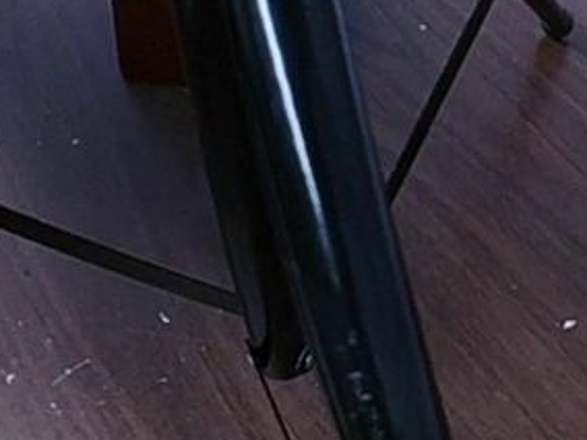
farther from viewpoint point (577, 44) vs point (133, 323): point (577, 44)
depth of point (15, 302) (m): 0.292
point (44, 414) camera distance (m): 0.257
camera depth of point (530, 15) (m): 0.383
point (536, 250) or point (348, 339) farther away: point (536, 250)
